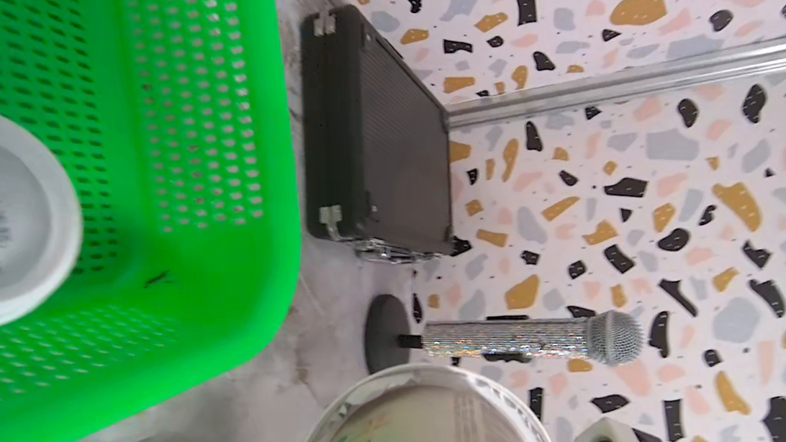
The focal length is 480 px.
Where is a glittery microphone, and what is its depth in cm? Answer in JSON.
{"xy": [604, 340], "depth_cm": 46.0}
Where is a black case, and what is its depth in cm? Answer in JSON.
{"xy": [378, 196], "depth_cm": 48.4}
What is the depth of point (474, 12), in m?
0.61
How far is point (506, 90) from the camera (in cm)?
77.5
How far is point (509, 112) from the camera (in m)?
0.79
